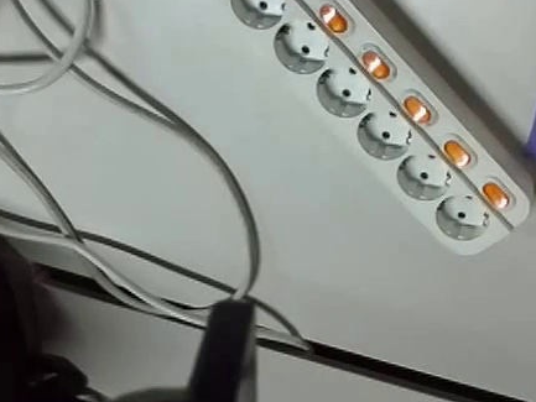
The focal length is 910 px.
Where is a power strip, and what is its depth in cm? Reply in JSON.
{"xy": [375, 93], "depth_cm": 62.8}
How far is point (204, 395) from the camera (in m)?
0.126
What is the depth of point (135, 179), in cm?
76.4
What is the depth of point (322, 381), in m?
0.838
